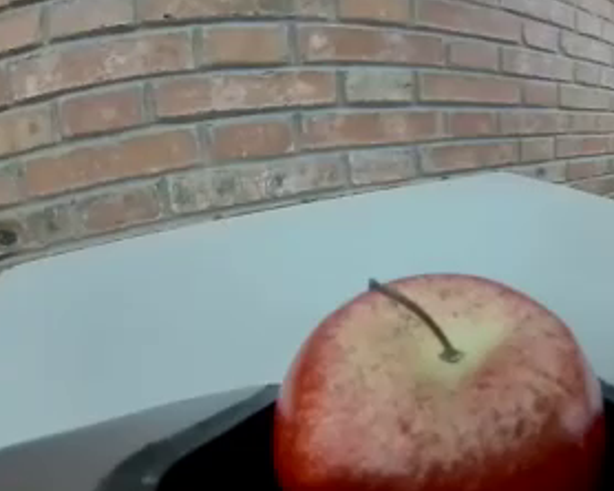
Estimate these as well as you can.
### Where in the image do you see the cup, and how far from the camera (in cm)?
I don't see any cup in this image.

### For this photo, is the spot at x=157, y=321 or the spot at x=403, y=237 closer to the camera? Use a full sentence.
Out of the spot at x=157, y=321 and the spot at x=403, y=237, closest to the camera is the spot at x=157, y=321.

